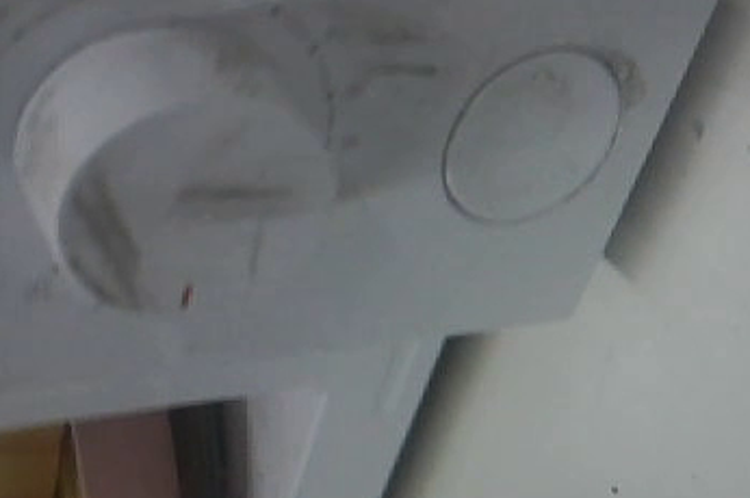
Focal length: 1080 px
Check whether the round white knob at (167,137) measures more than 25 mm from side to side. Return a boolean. true
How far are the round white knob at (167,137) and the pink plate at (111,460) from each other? 0.184 m
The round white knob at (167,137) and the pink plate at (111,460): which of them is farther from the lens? the pink plate
